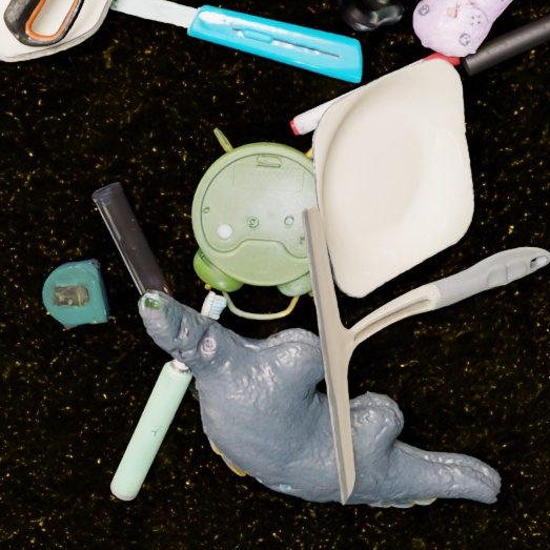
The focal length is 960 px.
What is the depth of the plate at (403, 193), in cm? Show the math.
Opposite edges: (394, 70), (394, 277)
Physical size across the view ≈ 16.4 cm
Size in pixels = 277 - 70 = 207 px
Distance from the camera = focal length * physical size / size in pixels = 960 * 16.4 / 207 = 76.1 cm
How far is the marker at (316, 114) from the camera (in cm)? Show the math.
Opposite edges: (292, 131), (456, 56)
Physical size across the view ≈ 14.7 cm
Size in pixels = sqrt((456 - 292)^2 + (131 - 56)^2) = 180 px
Distance from the camera = focal length * physical size / size in pixels = 960 * 14.7 / 180 = 78.4 cm
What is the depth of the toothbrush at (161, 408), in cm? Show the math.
Opposite edges: (215, 293), (118, 499)
Physical size across the view ≈ 19.7 cm
Size in pixels = sqrt((215 - 118)^2 + (499 - 293)^2) = 228 px
Distance from the camera = focal length * physical size / size in pixels = 960 * 19.7 / 228 = 82.9 cm
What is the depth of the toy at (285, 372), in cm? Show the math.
Opposite edges: (142, 294), (416, 504)
Physical size across the view ≈ 28.9 cm
Size in pixels = sqrt((416 - 142)^2 + (504 - 294)^2) = 345 px
Distance from the camera = focal length * physical size / size in pixels = 960 * 28.9 / 345 = 80.4 cm
